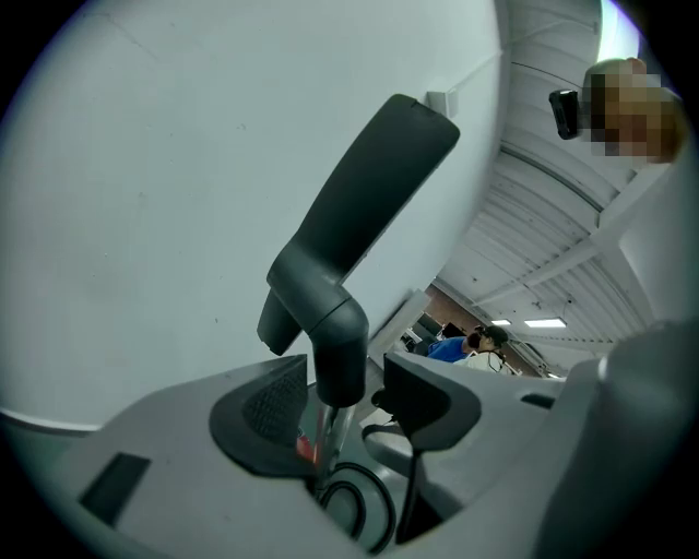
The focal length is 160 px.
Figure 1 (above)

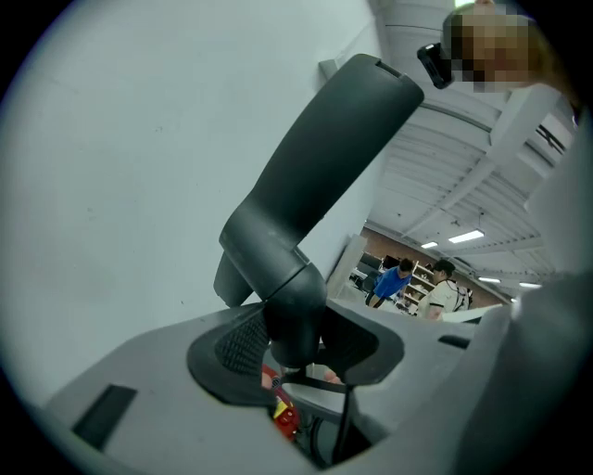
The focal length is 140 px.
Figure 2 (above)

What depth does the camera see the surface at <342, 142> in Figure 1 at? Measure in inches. approximately 9 inches
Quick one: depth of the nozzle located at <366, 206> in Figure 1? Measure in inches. approximately 3 inches
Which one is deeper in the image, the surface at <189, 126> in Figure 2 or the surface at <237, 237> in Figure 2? the surface at <189, 126> in Figure 2
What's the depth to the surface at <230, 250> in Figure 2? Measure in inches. approximately 3 inches
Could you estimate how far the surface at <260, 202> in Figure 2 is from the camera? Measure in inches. approximately 3 inches
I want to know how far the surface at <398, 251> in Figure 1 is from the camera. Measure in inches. approximately 25 inches
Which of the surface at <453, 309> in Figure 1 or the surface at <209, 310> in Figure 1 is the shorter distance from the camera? the surface at <209, 310> in Figure 1
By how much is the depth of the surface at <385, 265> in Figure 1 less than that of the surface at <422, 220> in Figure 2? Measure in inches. 98 inches
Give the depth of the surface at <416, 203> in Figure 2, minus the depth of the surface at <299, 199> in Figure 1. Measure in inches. 94 inches
